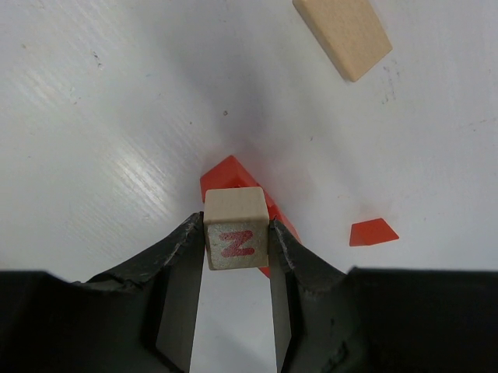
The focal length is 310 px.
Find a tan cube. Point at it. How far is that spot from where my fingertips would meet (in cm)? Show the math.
Where the fingertips would meet: pixel (236, 223), depth ~ 14.9 cm
Tan cube: pixel (236, 211), depth ~ 14.1 cm
Forward = object depth - fingertip depth = 14.1 - 14.9 = -0.8 cm
Right of the fingertips ~ 0.0 cm
Down from the fingertips ~ -0.6 cm
Total distance = sqrt(forward**2 + right**2 + down**2) = sqrt((-0.8)**2 + 0.0**2 + (-0.6)**2) = 1.0 cm
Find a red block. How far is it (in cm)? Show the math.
Position in the image: (372, 232)
Opposite edges: (350, 236), (391, 228)
Apparent size = sqrt((391 - 350)**2 + (236 - 228)**2) = 42 px
Real size ~ 3.5 cm
Depth = focal length * real size / apparent size = 310 * 3.5 / 42 = 25.8 cm
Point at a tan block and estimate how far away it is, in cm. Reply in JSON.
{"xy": [346, 27], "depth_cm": 16.8}
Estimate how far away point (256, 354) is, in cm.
36.0
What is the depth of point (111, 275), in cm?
7.6
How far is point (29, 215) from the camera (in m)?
0.206
